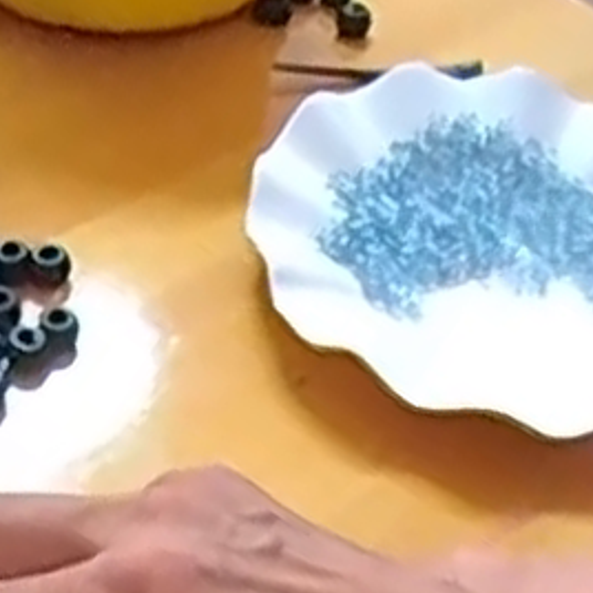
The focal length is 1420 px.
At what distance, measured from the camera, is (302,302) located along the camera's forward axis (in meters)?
0.49

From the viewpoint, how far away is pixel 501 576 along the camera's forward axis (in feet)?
1.21

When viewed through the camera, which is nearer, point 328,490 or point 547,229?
point 328,490

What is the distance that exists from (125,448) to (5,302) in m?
0.07

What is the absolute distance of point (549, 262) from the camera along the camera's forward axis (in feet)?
1.78

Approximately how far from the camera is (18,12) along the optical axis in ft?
2.00

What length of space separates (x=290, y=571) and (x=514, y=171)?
0.26 meters

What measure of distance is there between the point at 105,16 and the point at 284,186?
121 mm

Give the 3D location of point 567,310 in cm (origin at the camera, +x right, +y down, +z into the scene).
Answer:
(10.0, 0.6, 53.2)

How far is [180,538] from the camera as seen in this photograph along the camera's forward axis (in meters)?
0.34

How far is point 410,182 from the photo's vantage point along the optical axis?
552 millimetres

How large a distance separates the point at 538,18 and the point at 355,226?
0.21 m

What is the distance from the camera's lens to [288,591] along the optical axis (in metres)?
0.34

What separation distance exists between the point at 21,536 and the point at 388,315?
19.5 cm

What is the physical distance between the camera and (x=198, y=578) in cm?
33.1

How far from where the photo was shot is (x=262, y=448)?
47.5cm

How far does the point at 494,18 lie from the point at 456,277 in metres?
0.22

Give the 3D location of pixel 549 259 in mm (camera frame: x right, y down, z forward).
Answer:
(95, -13, 543)

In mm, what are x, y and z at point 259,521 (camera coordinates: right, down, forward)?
(-9, 58, 363)
